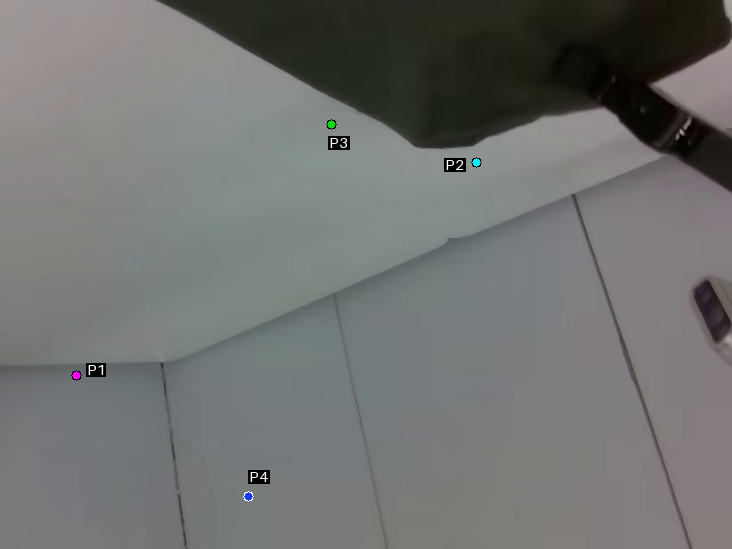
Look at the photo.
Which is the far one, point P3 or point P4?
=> Point P4
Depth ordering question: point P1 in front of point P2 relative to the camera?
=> No
